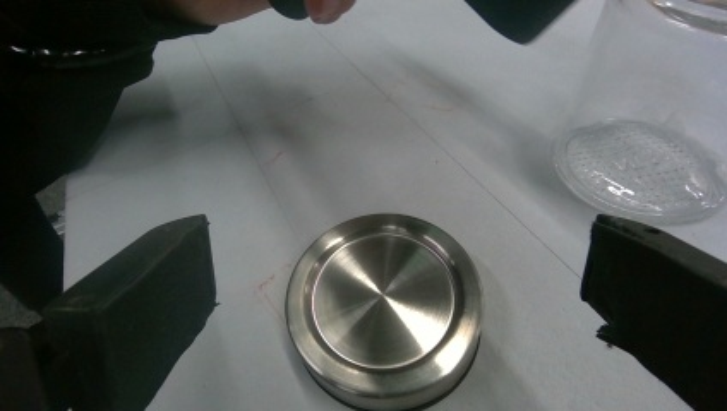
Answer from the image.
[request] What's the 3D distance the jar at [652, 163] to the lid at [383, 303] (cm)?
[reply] The distance is about 15.4cm.
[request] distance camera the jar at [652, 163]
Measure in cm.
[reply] It's 18.2cm away.
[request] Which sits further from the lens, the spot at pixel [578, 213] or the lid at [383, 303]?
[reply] The spot at pixel [578, 213], I'd say.
